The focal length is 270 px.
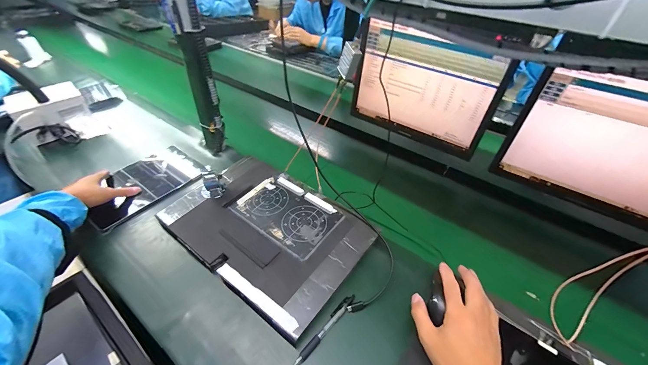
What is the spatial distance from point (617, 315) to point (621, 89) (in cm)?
38.9

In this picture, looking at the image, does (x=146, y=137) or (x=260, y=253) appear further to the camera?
(x=146, y=137)

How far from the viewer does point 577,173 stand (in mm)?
741

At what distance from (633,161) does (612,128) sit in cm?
9.1

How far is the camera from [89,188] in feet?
1.731

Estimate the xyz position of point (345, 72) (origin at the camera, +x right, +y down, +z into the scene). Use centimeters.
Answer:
(3.3, -16.4, 41.0)

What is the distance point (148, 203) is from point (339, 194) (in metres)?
0.422

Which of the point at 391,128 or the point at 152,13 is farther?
the point at 152,13

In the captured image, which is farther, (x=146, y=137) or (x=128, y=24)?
(x=128, y=24)

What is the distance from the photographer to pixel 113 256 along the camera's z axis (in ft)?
1.687

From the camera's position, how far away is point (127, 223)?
0.563 metres

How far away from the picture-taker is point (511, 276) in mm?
540

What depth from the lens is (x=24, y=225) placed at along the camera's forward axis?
39.0 centimetres

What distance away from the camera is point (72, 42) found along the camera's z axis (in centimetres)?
126.8

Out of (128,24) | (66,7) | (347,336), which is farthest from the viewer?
(66,7)

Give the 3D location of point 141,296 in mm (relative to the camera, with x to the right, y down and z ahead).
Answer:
(-315, 196, 475)

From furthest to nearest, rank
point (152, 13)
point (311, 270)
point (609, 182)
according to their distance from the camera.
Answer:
point (152, 13), point (609, 182), point (311, 270)

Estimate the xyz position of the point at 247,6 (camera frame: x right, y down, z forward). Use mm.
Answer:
(-530, -1207, 1889)

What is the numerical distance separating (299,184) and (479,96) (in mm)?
452

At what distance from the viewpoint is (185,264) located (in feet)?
1.706

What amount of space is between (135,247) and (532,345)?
82.1 centimetres

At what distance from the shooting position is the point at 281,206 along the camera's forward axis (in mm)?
580

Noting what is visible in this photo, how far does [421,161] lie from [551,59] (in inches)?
24.70
